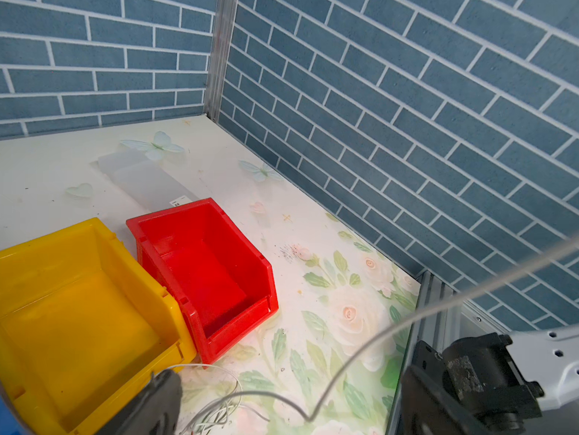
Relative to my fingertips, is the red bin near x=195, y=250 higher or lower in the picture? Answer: higher
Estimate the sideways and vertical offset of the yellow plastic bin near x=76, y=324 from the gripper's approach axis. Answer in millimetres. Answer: left 232 / down 120
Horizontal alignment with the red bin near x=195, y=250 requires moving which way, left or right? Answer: left
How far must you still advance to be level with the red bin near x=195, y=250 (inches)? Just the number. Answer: 10.7
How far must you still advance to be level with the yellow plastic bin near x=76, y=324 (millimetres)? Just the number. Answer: 137
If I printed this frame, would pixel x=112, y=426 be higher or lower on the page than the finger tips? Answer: lower
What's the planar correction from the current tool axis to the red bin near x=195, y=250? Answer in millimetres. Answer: left 147 / down 114
